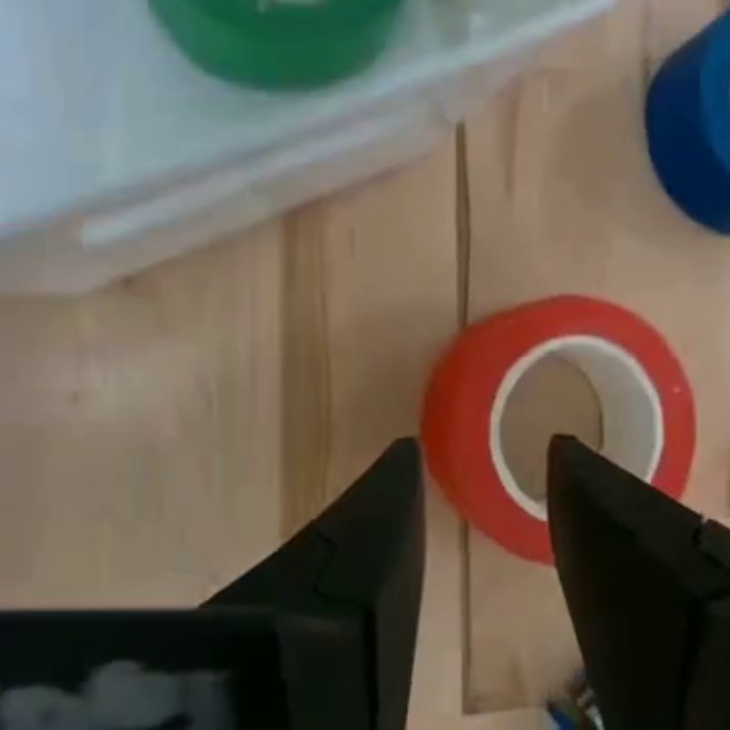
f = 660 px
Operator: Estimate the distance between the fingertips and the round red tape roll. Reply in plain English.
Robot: The separation between the fingertips and the round red tape roll measures 0.058 m.
